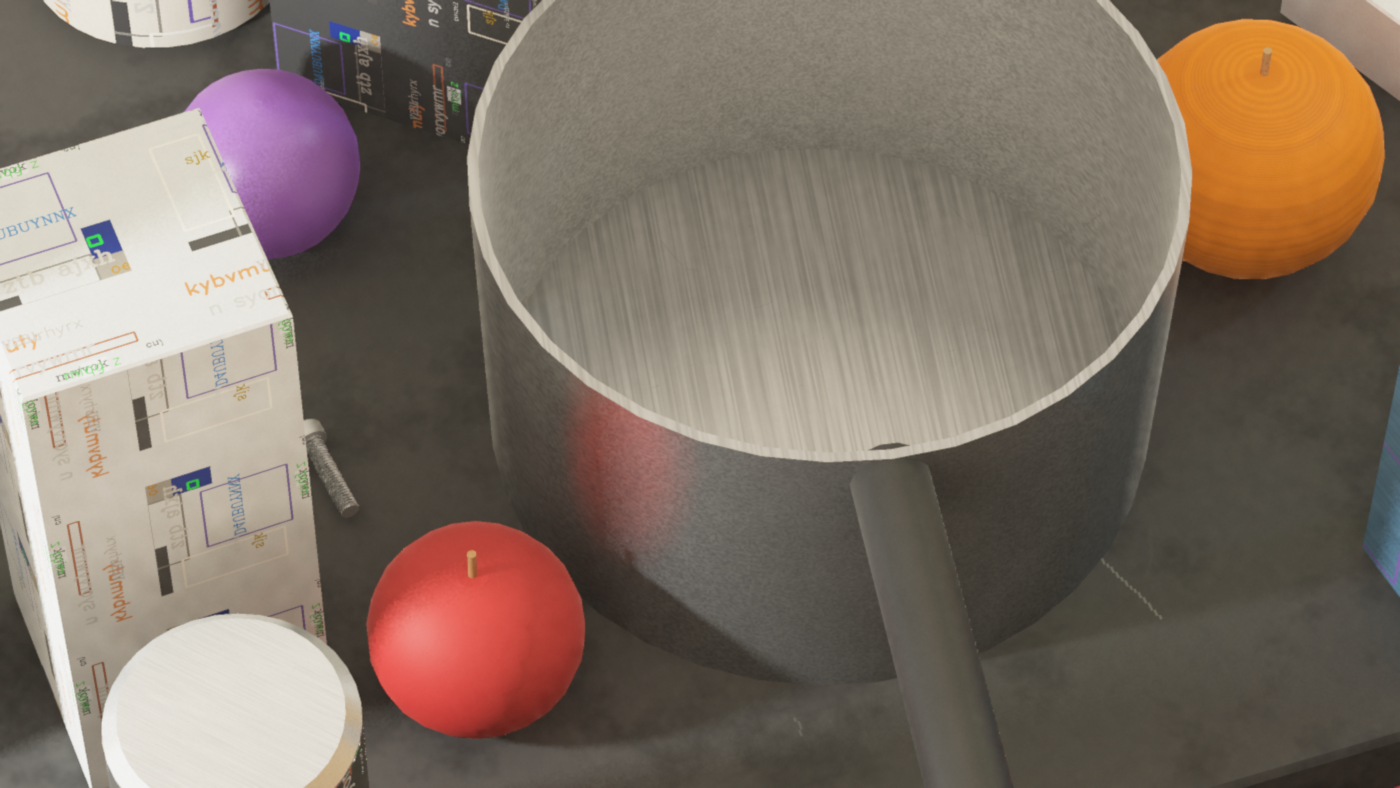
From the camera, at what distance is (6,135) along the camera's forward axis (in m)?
1.518

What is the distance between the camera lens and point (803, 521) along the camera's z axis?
4.374ft

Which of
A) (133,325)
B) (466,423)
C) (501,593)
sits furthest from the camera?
(466,423)

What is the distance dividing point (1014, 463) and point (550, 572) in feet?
0.440

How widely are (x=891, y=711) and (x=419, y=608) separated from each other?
0.463ft

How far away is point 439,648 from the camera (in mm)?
1352

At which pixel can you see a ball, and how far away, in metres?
(283,155), 1.449 metres

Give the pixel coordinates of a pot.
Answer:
[829, 316]

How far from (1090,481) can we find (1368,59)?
0.221 metres

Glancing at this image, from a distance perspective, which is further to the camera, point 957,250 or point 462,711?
point 957,250

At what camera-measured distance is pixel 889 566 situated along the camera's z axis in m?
1.284

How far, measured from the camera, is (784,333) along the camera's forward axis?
1.470 meters

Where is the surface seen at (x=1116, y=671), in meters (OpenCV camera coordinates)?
(0.118, 0.079, 1.407)

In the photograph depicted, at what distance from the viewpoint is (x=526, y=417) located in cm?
137.5

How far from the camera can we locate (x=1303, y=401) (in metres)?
1.462

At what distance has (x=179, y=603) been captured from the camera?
52.08 inches

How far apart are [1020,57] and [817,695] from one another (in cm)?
19.9

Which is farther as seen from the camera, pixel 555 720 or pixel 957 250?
pixel 957 250

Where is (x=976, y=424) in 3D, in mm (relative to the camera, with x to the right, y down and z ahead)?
(81, 9, 1452)
